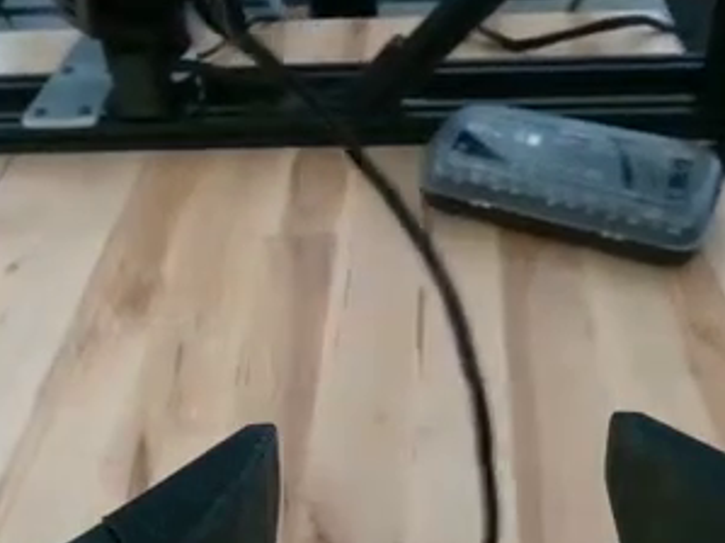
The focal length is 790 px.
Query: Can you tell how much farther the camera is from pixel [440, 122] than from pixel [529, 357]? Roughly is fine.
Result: about 5 in
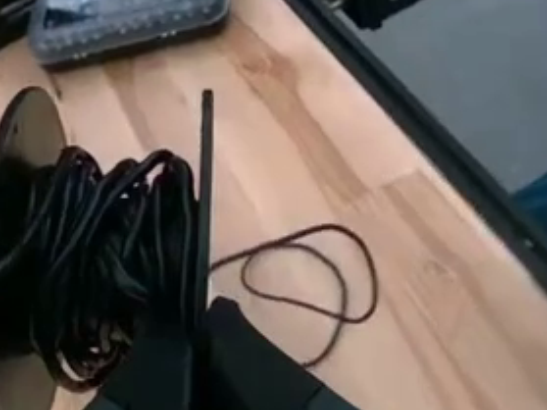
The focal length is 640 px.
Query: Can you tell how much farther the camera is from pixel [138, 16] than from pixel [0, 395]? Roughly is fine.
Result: about 14 in
